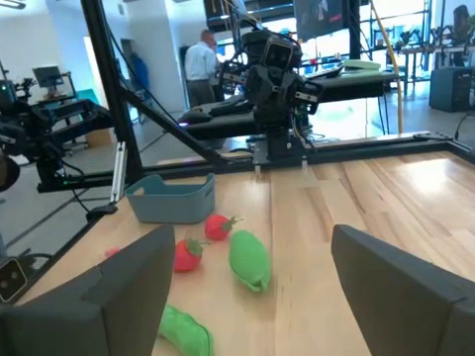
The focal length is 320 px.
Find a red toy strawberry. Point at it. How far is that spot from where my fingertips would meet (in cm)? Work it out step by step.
Where the fingertips would meet: pixel (257, 235), depth ≈ 10.9 cm
Red toy strawberry: pixel (218, 225), depth ≈ 49.1 cm
Forward = object depth - fingertip depth = 49.1 - 10.9 = 38.2 cm
Right of the fingertips ≈ -2.4 cm
Down from the fingertips ≈ 5.1 cm
Distance = √(forward² + right² + down²) = √(38.2² + (-2.4)² + 5.1²) = 38.6 cm
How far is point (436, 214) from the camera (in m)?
0.46
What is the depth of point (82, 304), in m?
0.06
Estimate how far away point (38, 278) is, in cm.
46.1
